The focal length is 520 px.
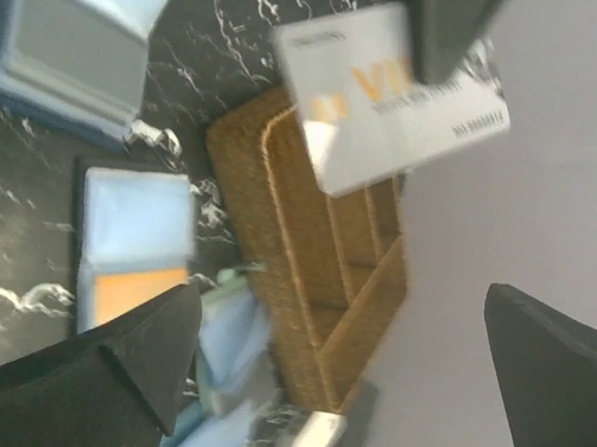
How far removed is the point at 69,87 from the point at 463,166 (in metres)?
0.652

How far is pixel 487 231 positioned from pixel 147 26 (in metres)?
0.589

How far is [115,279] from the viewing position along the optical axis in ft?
1.251

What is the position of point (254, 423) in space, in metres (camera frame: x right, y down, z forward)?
(-0.046, 0.215, 0.555)

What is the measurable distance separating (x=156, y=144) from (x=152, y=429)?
0.329 m

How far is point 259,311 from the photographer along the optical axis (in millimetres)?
512

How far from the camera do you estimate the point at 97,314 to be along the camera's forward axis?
0.369 metres

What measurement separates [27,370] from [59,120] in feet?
0.953

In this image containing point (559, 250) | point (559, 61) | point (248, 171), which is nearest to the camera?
point (248, 171)

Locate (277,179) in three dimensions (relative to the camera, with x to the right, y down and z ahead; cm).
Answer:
(-2.1, -4.6, 54.8)

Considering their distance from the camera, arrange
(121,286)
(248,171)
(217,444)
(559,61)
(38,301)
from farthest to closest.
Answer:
(559,61) > (217,444) > (248,171) > (121,286) > (38,301)

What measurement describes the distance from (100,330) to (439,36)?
0.136 metres

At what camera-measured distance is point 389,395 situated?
0.779 meters

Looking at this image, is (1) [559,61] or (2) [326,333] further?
(1) [559,61]

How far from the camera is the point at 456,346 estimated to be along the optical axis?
0.752 metres

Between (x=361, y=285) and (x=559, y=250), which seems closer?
(x=361, y=285)

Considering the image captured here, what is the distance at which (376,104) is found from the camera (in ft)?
0.547

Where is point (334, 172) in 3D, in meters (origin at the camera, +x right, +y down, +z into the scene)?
(0.012, -0.016, 0.164)

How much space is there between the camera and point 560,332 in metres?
0.095

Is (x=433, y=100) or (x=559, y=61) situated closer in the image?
(x=433, y=100)

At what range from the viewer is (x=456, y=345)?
75.3cm

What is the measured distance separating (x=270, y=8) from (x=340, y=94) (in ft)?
1.307

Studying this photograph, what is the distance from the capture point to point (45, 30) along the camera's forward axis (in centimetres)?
31.9
